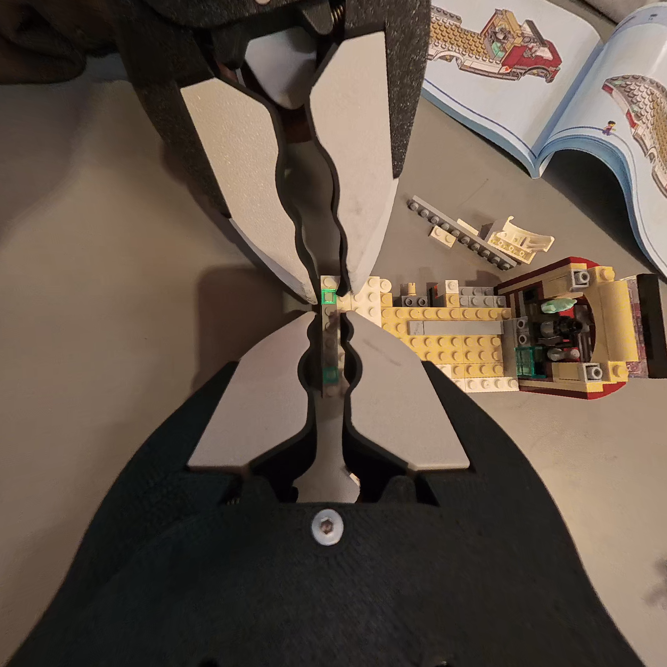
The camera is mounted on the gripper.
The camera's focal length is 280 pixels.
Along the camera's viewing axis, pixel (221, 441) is 6.9 cm out.
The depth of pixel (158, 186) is 16.3 cm.
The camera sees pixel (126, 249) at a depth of 15.7 cm.
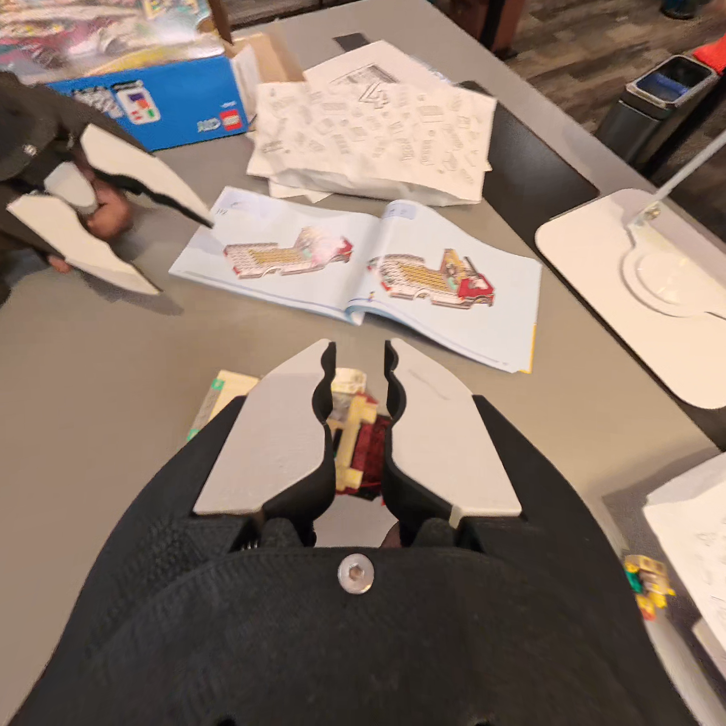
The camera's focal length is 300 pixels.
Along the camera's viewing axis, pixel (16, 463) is 23.5 cm out.
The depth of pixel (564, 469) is 24.0 cm.
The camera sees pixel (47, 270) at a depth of 30.2 cm.
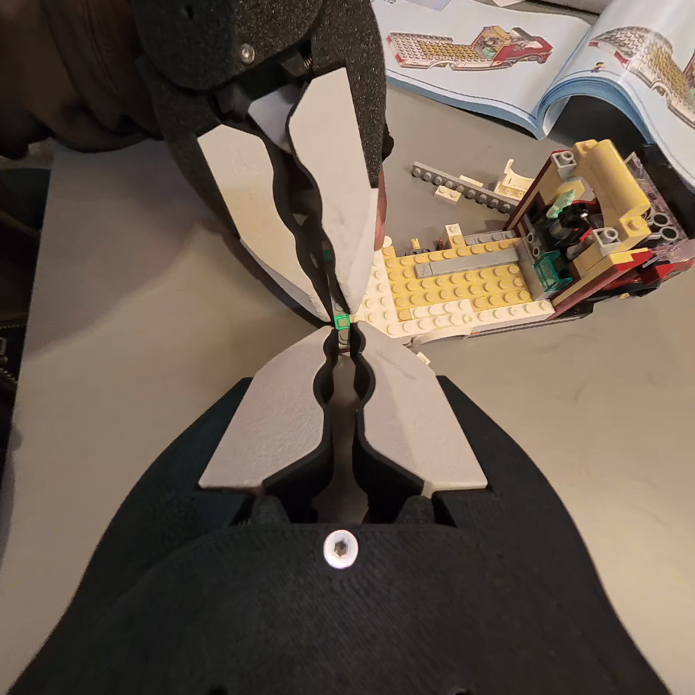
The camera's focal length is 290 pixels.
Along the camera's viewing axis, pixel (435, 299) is 15.5 cm out.
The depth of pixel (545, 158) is 20.8 cm.
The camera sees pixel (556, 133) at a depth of 21.5 cm.
